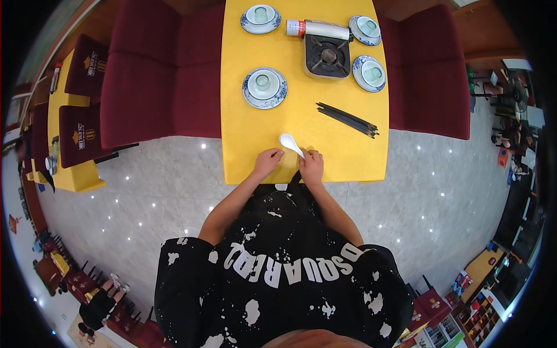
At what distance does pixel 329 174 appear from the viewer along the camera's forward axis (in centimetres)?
70.6

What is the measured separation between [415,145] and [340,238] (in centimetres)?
168.9

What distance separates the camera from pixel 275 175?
696 mm

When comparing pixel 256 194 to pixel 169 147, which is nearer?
pixel 256 194

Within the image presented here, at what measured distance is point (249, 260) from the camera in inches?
10.10

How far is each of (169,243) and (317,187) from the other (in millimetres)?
465

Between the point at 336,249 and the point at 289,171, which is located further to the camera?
the point at 289,171

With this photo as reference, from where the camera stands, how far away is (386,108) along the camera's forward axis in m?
0.624

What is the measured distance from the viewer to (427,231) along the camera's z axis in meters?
1.755

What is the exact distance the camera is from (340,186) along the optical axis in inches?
59.14

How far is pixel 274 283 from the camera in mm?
221

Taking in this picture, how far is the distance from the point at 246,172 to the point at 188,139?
1.012 metres

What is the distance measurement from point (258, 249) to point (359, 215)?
1.605 metres

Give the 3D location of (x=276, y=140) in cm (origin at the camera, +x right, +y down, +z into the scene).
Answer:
(-0.3, -11.7, 65.3)

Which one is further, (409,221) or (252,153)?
(409,221)

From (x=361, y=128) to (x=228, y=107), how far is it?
52.4 centimetres

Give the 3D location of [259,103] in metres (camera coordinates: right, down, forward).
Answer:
(-0.062, -0.247, 0.610)

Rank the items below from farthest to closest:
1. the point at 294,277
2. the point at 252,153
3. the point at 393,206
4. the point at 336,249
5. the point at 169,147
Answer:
the point at 393,206 > the point at 169,147 > the point at 252,153 > the point at 336,249 > the point at 294,277

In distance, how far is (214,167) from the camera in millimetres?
1480

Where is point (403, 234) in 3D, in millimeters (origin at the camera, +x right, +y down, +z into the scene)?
(1583, 775, 1725)

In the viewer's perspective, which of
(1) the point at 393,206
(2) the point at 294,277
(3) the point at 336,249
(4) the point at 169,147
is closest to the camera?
(2) the point at 294,277

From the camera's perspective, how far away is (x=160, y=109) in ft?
2.737

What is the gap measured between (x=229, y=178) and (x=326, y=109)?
17.97 inches
